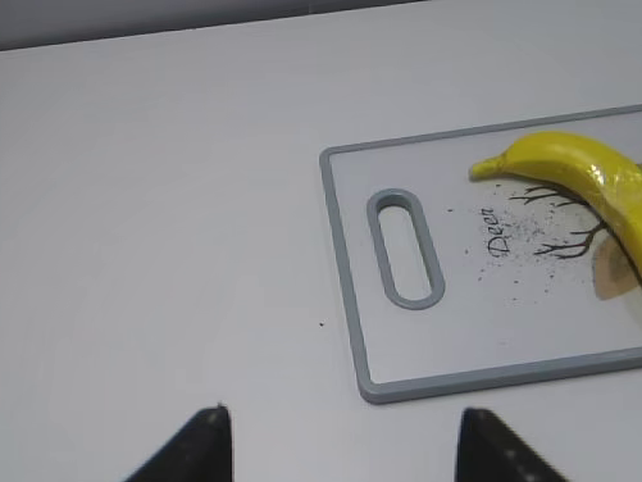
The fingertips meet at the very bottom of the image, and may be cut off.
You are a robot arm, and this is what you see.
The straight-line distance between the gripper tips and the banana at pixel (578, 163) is 37.6 centimetres.
